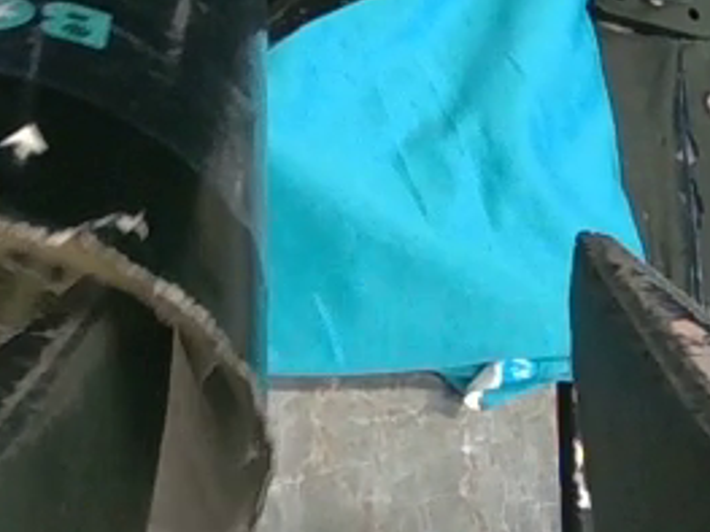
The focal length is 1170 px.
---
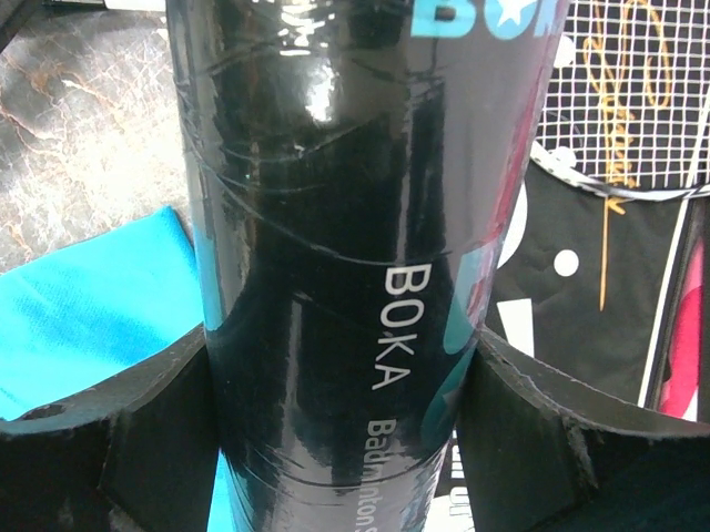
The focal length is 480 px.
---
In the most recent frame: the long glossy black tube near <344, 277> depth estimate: 74 millimeters
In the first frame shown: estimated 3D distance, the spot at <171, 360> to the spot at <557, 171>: 308 millimeters
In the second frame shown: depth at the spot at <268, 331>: 84 millimeters
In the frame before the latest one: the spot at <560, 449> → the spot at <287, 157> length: 146 millimeters
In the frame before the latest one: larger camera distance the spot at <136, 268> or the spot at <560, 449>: The spot at <560, 449>
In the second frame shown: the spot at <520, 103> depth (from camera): 68 millimeters
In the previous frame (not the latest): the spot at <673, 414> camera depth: 96 millimeters
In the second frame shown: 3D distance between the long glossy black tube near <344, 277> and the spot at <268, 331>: 19 millimeters
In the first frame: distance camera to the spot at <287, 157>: 384 millimeters
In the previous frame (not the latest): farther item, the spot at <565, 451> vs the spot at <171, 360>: The spot at <565, 451>
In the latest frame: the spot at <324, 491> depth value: 105 millimeters
